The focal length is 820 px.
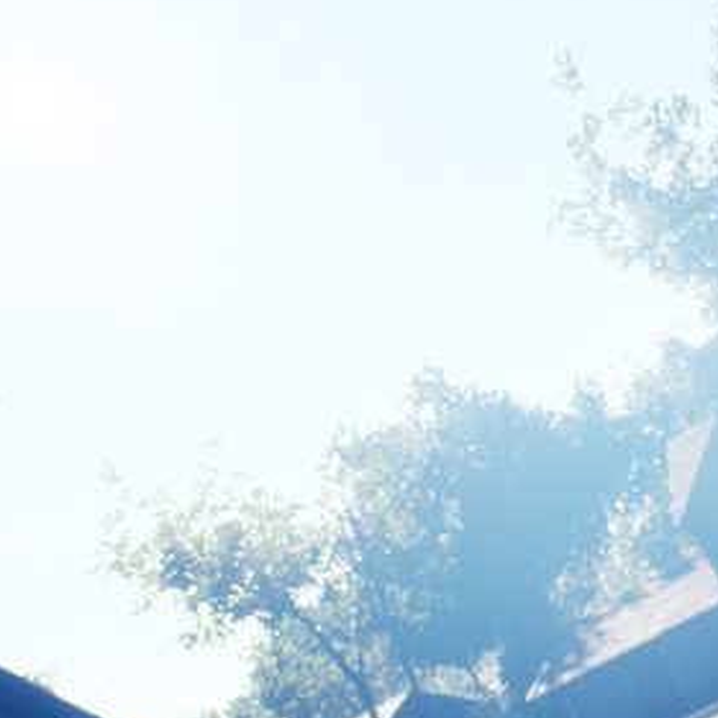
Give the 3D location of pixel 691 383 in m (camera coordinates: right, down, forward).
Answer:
(30.96, 2.35, 71.67)

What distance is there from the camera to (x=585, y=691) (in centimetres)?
3785

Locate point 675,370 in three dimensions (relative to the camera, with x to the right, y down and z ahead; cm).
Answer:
(2951, 116, 7174)

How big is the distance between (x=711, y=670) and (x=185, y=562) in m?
24.3

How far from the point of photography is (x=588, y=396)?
2835 inches

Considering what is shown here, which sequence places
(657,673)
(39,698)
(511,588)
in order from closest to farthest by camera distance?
(39,698) < (657,673) < (511,588)

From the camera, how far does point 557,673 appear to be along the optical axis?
38.5 meters

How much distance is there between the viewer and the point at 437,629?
6218 centimetres

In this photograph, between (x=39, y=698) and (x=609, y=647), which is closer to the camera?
(x=39, y=698)

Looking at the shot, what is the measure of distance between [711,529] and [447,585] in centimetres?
3244

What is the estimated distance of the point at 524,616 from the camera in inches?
2500

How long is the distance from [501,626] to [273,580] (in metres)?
32.8

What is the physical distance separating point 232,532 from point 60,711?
3890cm

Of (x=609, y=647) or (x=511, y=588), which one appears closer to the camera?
(x=609, y=647)

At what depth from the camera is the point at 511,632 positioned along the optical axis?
66.1 m

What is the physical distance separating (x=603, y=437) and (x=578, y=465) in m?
4.57

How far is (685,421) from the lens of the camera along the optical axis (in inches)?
2891

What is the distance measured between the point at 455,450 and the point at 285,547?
26.5m

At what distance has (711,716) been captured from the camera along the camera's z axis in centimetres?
3080

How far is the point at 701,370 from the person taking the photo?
71363 mm

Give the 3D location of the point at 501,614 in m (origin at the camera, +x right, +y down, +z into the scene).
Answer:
(12.30, 20.70, 68.01)

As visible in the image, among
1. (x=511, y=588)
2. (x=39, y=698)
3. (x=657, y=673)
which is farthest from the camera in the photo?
(x=511, y=588)
